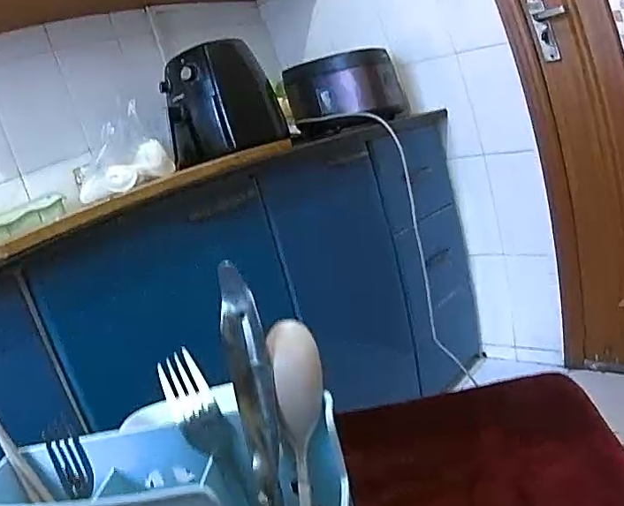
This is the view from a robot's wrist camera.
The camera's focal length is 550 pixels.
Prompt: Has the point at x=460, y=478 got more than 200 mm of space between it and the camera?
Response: yes

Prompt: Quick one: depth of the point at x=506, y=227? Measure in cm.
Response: ~152.7 cm

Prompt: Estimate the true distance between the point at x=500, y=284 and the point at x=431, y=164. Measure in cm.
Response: ~41.9 cm

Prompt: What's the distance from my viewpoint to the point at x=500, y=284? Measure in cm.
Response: ~159.3 cm

